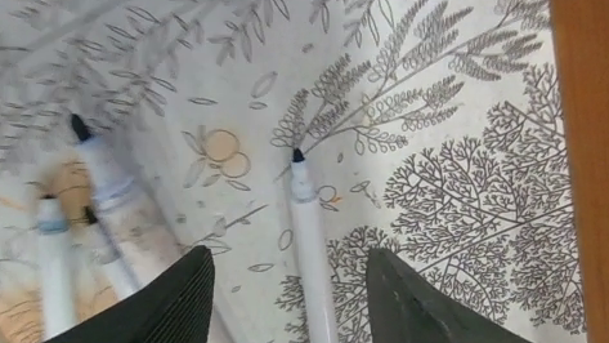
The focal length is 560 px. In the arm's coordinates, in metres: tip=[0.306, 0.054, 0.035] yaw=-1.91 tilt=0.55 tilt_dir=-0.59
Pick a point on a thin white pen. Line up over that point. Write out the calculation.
Thin white pen: pixel (54, 241)
Where the gripper would land: (277, 220)
Error right in the image ~ -0.067 m
Error up in the image ~ 0.000 m
Image right, in the arm's axes = (cos(yaw), sin(yaw)) = (cos(-1.91), sin(-1.91)) = (-0.333, -0.943)
Image up, in the arm's axes = (-sin(yaw), cos(yaw)) = (0.943, -0.333)
Move = error right * image right + error up * image up = -0.067 * (-0.333, -0.943) + 0.000 * (0.943, -0.333) = (0.022, 0.063) m
Goal = tip + move = (0.306, 0.054) + (0.022, 0.063) = (0.328, 0.117) m
Distance to move = sqrt(0.022**2 + 0.063**2) = 0.067 m
Lined up already (within 0.02 m)? 0.067 >= 0.02, so no
